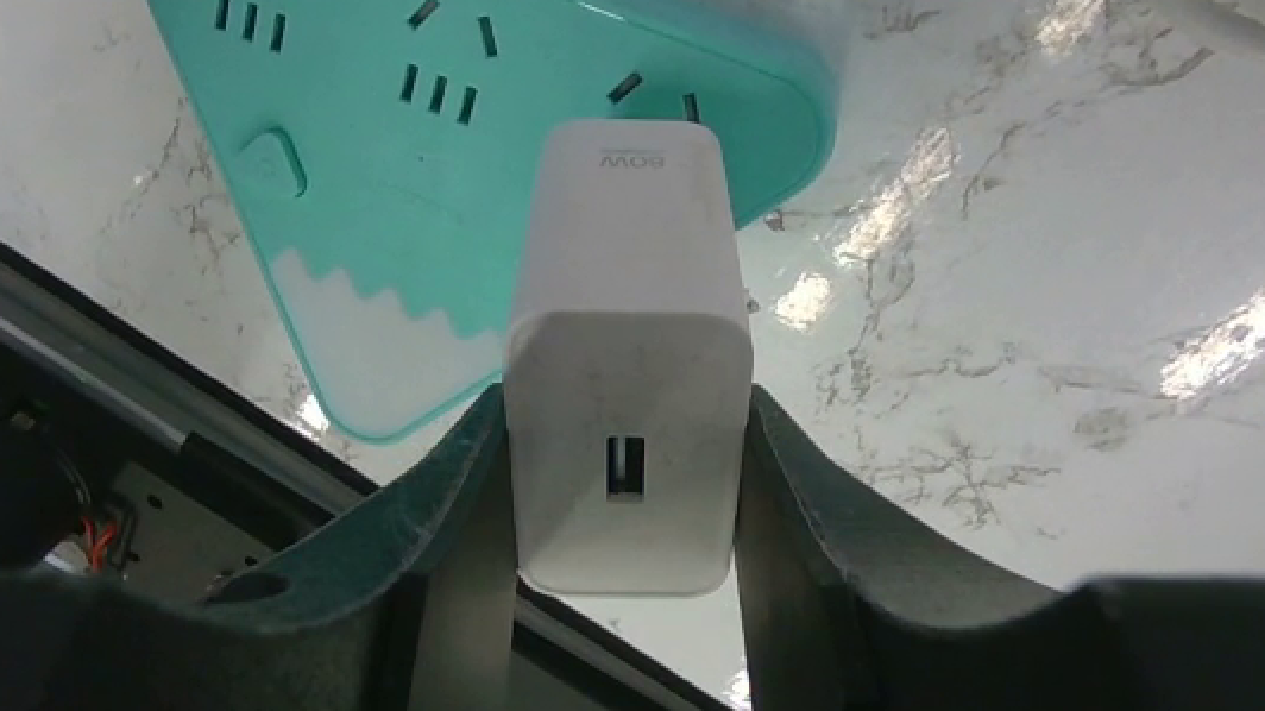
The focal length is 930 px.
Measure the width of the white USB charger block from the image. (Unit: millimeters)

31

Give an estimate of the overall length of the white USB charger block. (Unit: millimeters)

72

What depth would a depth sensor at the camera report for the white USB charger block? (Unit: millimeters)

120

